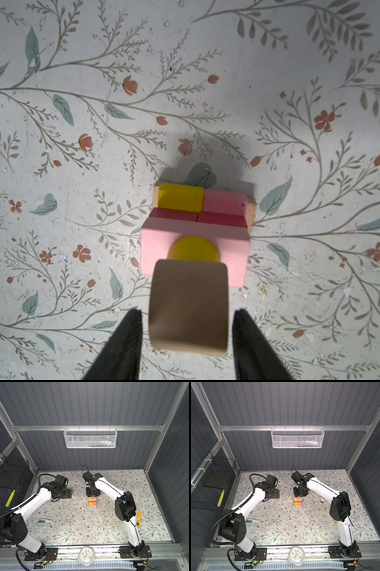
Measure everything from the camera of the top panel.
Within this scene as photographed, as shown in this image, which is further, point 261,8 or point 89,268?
point 89,268

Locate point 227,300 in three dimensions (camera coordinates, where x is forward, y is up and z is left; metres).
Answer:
(0.086, -0.038, -0.013)

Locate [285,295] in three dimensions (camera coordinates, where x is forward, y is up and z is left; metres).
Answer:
(0.199, -0.084, -0.081)

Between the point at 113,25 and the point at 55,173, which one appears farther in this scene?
the point at 55,173

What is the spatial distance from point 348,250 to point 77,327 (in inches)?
10.10

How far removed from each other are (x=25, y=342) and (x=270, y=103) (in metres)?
0.32

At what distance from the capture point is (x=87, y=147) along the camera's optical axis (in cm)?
18.0

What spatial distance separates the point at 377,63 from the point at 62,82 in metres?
0.21

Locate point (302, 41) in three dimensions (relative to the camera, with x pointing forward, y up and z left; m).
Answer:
(0.147, 0.088, -0.071)

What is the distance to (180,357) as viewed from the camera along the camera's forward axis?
229 mm

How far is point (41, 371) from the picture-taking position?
25.6cm

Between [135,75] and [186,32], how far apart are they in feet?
0.14

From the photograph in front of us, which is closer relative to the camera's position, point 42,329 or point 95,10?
point 95,10

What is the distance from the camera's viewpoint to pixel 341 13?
141 mm

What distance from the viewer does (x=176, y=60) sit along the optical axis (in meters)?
0.16

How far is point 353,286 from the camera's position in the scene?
19.0 cm

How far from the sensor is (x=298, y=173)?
170 millimetres

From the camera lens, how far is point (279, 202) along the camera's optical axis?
17.7cm

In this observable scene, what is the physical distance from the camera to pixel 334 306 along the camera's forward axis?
197 millimetres

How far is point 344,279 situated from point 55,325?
27.2 centimetres

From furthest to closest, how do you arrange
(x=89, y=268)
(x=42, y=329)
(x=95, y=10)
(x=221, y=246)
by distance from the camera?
(x=42, y=329)
(x=89, y=268)
(x=95, y=10)
(x=221, y=246)

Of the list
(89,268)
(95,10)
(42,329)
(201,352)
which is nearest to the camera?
(201,352)

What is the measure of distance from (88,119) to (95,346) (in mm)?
210
